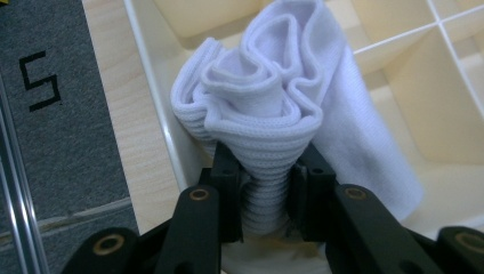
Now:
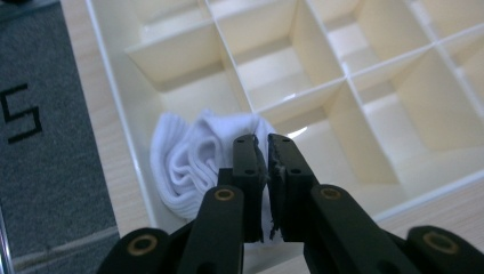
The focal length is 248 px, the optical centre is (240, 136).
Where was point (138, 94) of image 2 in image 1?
[162, 40]
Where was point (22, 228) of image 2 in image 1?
[45, 193]
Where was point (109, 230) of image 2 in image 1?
[125, 199]
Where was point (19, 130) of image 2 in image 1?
[39, 98]
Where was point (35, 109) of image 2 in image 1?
[54, 77]
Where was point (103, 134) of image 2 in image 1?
[119, 95]
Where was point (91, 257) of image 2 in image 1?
[110, 224]
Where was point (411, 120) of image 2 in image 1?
out of view
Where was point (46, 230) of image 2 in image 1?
[67, 196]
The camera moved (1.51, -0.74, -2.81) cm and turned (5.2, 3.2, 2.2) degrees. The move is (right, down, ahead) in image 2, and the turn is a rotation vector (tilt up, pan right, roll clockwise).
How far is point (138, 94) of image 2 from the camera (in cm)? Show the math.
Same point in image 1: (162, 40)
Lens distortion: small
With the camera's turn undone = (162, 40) rotated by (-5.2, -3.2, -2.2) degrees = (146, 67)
Shift in y = 67 - 94 = -27 px
Pixels from centre = 67 - 136 = -69 px
Depth = (focal length * move down - pixels from centre * move ahead) / shift = (248 * (-0.74) - (-69) * (-2.81)) / (-27) = (-183.52 - 193.89) / (-27) = -377.41 / (-27) = 14.0 cm
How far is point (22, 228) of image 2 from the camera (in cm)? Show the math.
Same point in image 1: (45, 193)
Lens distortion: small
With the camera's turn undone = (45, 193) rotated by (-5.2, -3.2, -2.2) degrees = (19, 229)
Shift in x = 19 - 22 = -3 px, too small to triangulate
Depth by eye: about 79.9 cm
